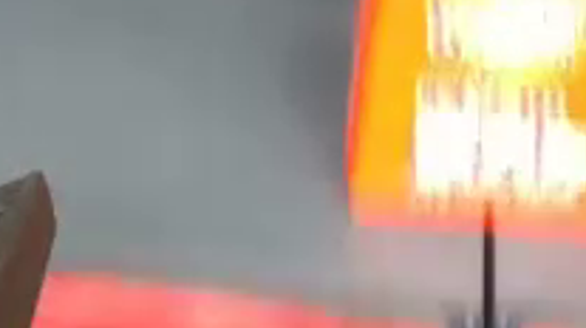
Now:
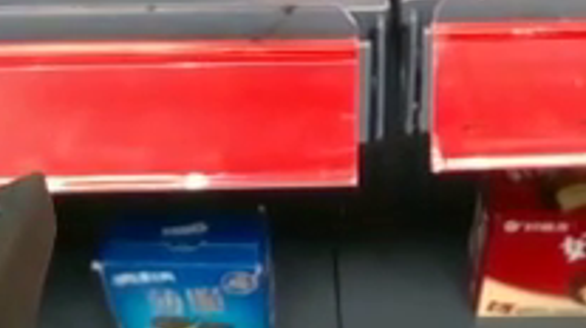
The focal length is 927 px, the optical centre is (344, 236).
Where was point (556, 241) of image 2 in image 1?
out of view
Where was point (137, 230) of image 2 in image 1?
out of view
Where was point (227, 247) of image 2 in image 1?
out of view
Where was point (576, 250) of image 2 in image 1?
out of view
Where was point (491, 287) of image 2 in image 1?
out of view
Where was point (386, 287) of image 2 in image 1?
out of view
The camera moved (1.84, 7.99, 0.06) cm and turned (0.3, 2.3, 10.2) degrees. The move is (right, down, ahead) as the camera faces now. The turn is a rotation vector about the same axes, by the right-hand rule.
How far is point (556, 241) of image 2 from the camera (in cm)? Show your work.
Same point in image 1: out of view, so can't triangulate
Depth ≈ 60.5 cm
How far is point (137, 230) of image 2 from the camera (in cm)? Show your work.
Same point in image 1: out of view, so can't triangulate
Depth ≈ 56.0 cm
